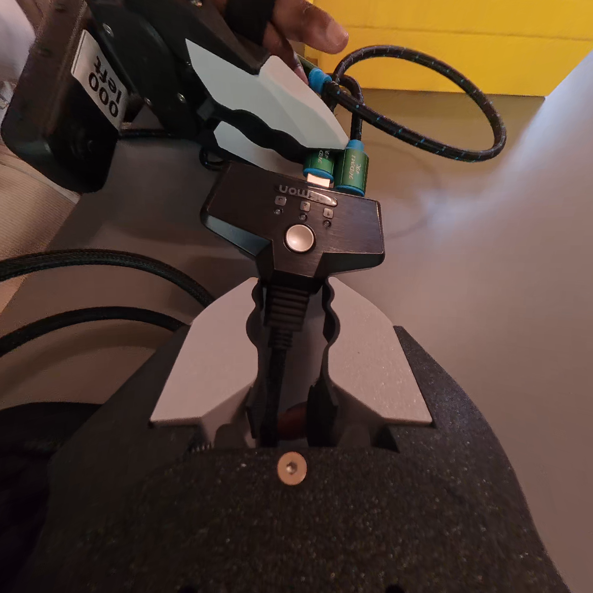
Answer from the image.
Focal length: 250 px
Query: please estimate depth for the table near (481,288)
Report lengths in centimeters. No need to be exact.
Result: about 18 centimetres
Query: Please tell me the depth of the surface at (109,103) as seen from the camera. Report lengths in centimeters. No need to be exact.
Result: about 15 centimetres
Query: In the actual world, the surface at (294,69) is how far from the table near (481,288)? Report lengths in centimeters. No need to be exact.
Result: about 19 centimetres
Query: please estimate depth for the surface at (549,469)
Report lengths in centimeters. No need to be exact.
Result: about 13 centimetres
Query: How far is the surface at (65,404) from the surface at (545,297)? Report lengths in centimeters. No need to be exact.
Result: about 31 centimetres
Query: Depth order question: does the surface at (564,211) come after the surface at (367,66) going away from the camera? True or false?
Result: false
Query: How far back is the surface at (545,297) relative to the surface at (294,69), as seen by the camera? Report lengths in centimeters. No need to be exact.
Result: about 4 centimetres
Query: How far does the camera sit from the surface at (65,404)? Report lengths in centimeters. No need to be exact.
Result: about 13 centimetres
